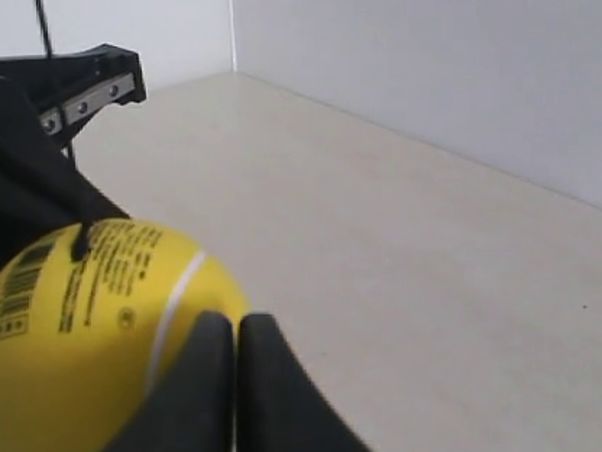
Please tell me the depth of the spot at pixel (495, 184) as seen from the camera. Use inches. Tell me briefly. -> The spot at pixel (495, 184) appears at a camera distance of 27.4 inches.
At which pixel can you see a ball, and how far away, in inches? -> (71, 361), 4.6 inches
